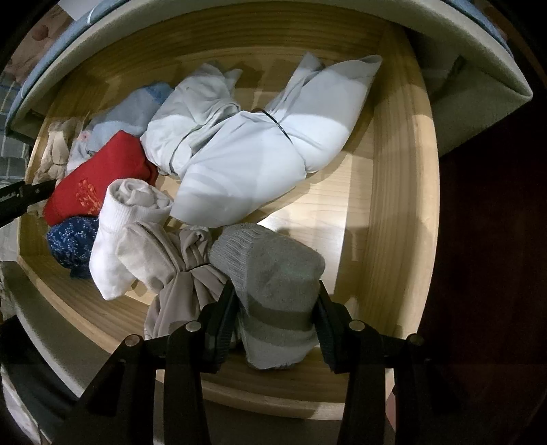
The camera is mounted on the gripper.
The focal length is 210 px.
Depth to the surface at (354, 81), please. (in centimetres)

10.2 centimetres

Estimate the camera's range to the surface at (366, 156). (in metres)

0.164 metres

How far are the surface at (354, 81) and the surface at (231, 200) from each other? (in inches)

4.4 inches

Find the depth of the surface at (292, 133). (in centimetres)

11.6 centimetres

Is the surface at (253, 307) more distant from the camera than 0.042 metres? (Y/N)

Y

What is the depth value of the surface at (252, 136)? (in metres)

0.116 metres

